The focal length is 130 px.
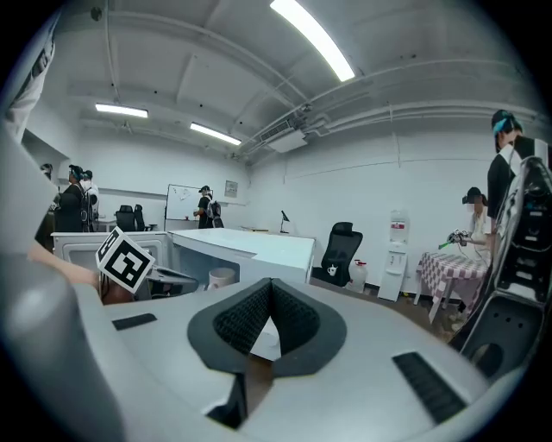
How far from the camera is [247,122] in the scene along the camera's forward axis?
9.482 ft

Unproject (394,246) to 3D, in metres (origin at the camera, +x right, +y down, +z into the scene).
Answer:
(1.708, 0.416, 1.447)

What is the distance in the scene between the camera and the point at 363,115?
58.97 inches

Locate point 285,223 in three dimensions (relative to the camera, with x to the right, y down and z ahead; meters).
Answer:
(0.298, 0.154, 3.358)

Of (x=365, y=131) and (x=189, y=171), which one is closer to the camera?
(x=365, y=131)

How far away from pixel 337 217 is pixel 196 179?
12.950 ft

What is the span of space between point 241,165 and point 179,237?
4.736 metres

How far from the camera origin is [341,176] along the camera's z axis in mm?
2374

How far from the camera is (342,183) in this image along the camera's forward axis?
234.5cm

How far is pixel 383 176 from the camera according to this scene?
1.788 m

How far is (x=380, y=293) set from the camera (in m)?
1.489

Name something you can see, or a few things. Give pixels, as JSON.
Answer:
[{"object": "cup", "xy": [222, 277]}]

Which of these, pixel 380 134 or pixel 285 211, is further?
pixel 285 211

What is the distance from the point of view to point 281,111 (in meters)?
2.493

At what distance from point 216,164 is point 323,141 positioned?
10.776 feet

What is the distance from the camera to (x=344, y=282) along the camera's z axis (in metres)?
1.268

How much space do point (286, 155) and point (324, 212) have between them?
2.014 metres
